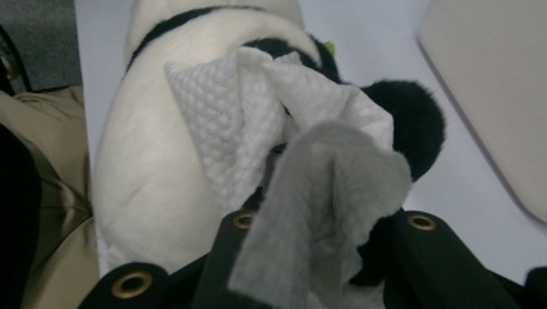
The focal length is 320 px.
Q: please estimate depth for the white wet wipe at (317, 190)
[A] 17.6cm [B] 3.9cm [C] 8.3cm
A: C
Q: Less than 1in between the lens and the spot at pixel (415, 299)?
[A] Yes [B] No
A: B
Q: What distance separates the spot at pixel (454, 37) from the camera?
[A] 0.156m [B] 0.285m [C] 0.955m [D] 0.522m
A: B
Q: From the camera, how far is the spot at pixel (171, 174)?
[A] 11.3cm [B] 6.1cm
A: A
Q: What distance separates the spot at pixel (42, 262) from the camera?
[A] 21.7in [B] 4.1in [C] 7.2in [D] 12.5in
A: D
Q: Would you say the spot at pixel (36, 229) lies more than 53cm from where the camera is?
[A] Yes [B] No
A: B
